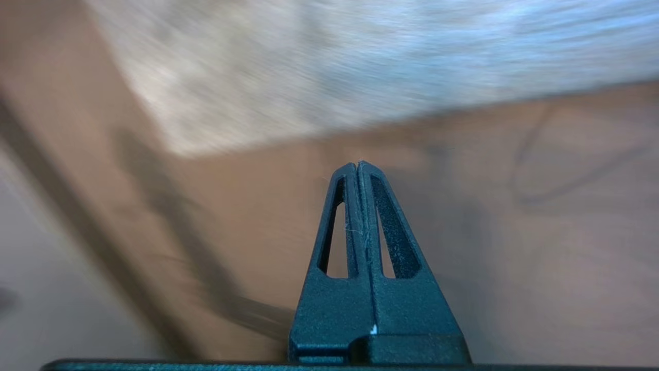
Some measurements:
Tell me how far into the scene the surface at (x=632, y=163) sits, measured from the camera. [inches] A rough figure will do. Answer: About 8 in from the camera.
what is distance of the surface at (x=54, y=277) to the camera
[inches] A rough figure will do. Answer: It's about 26 in away.
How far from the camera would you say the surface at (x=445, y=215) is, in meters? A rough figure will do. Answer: I'd estimate 0.30 m.
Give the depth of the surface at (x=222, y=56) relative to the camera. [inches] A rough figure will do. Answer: About 13 in from the camera.
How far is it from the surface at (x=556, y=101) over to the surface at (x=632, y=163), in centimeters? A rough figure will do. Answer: The distance is about 6 cm.
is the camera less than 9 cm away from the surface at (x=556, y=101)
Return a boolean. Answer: False
